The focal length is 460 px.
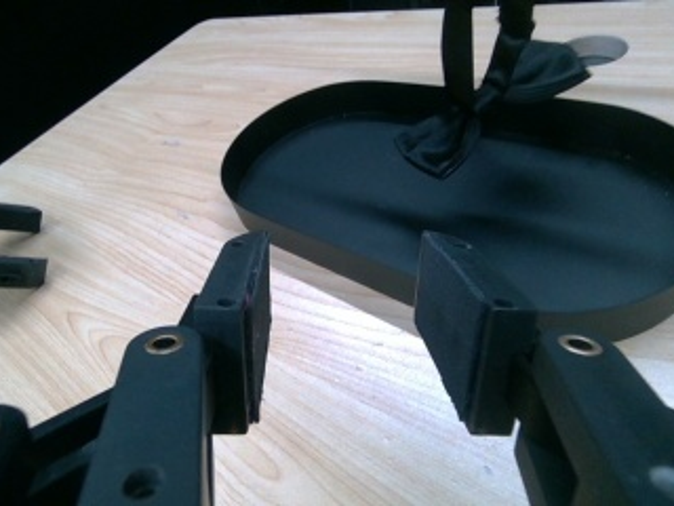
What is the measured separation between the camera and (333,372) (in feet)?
0.75

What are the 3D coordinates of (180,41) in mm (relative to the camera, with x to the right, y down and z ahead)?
(-226, -305, 643)

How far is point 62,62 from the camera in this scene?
94.5 cm

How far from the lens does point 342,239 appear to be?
0.29 m

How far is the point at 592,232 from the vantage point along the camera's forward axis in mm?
246

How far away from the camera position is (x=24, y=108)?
89.5 cm

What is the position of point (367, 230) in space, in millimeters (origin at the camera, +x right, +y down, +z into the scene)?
(18, -14, 287)

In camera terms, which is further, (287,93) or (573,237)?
(287,93)

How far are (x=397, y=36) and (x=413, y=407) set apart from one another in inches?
15.60

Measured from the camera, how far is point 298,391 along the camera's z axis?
0.743 feet

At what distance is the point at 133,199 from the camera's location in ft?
1.27

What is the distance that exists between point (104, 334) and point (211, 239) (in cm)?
9.5

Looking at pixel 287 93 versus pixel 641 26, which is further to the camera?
pixel 287 93

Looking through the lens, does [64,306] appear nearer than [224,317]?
No

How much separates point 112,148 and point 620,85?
45.5 cm

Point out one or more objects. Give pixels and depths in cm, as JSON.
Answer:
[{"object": "fabric", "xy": [493, 100], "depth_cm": 24.2}, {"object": "tray", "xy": [546, 211], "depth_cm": 26.3}]

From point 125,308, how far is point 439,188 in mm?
220

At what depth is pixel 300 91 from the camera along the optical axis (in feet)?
1.46
